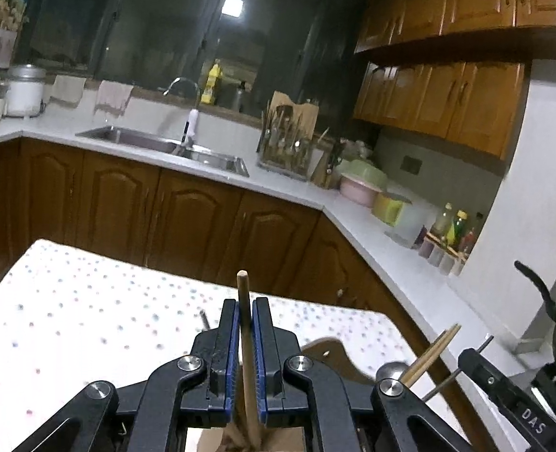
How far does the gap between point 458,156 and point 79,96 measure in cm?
207.6

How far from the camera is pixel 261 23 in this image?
1.563 m

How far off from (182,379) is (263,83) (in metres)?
1.874

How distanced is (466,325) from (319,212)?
818 millimetres

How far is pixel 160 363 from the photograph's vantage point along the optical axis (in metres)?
0.332

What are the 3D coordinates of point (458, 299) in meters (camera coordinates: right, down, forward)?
(0.588, 0.229, 0.802)

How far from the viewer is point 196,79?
1603mm

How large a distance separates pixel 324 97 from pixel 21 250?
2005mm

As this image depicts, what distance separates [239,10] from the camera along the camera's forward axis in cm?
150.4

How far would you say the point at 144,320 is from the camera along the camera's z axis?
1.281ft

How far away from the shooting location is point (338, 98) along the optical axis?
5.944 feet

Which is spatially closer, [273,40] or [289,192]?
[289,192]

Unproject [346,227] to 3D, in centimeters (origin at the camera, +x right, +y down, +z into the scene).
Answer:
(25.4, 0.6, 107.9)

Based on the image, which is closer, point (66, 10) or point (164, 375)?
point (164, 375)

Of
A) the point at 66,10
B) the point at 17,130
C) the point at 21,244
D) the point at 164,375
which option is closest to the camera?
the point at 164,375

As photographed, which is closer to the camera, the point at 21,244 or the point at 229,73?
the point at 21,244

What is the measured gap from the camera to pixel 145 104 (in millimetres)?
1460

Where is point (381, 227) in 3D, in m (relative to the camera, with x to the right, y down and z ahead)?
(0.470, 0.006, 1.282)

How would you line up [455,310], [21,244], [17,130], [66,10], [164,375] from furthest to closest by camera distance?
[66,10]
[21,244]
[17,130]
[455,310]
[164,375]

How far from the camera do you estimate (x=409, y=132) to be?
1.307 meters

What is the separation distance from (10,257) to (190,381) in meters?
1.598

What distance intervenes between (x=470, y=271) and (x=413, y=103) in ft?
2.689

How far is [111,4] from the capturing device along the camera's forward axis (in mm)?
1286
